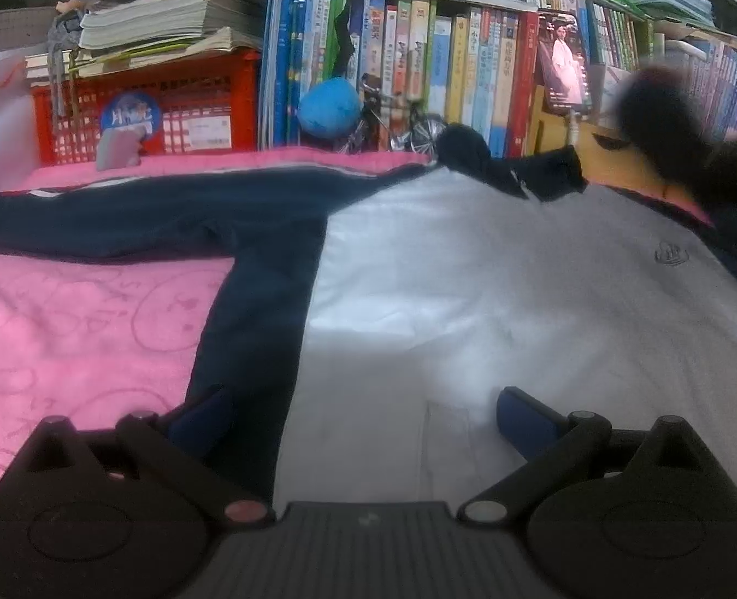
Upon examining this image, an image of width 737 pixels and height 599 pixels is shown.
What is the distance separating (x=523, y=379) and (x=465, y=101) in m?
0.465

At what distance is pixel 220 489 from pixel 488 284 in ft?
0.602

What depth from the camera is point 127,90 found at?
1.372 ft

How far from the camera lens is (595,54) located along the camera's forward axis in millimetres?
463

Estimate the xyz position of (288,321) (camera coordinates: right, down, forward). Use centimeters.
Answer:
(-3.5, 1.0, 17.9)

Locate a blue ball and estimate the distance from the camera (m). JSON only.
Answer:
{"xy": [328, 107], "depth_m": 0.425}

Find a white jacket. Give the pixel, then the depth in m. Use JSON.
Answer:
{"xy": [478, 279], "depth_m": 0.222}

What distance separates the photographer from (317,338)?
6.70 inches

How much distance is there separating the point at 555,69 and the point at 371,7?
25.8 cm

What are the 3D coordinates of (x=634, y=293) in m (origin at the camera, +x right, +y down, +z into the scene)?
(0.177, -0.003, 0.231)

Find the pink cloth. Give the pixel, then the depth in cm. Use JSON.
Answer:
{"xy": [69, 334], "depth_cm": 17.0}

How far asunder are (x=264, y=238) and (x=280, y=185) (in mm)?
117

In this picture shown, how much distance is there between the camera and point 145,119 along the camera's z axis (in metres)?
0.443

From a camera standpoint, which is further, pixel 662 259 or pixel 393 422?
pixel 662 259

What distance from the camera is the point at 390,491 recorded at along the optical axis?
0.116m

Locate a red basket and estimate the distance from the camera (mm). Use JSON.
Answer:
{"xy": [151, 110], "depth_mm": 437}

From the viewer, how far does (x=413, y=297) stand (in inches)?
7.95

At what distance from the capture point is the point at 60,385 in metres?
0.141

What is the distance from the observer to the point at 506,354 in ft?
0.543

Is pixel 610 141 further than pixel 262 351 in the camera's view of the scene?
Yes
